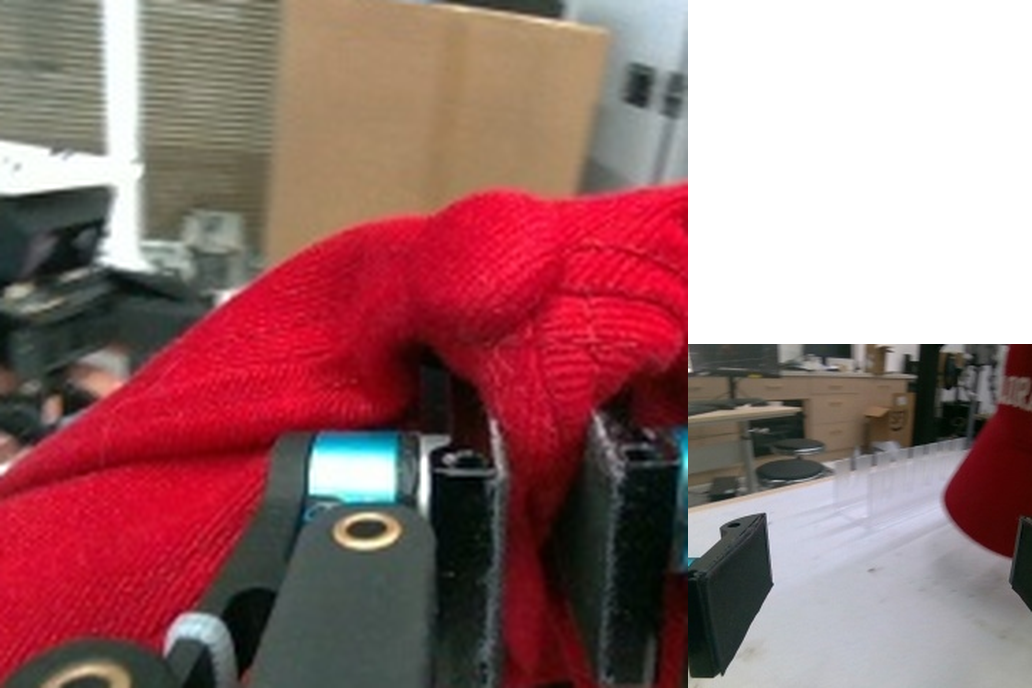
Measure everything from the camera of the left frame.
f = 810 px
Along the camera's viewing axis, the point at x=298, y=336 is 11 centimetres out.
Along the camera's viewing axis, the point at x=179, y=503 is 10 centimetres out.
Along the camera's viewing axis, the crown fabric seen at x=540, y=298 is 9 centimetres out.
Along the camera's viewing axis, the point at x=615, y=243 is 9 centimetres out.
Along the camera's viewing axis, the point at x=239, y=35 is 231 centimetres out.
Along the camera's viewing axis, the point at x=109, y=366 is 39 centimetres out.
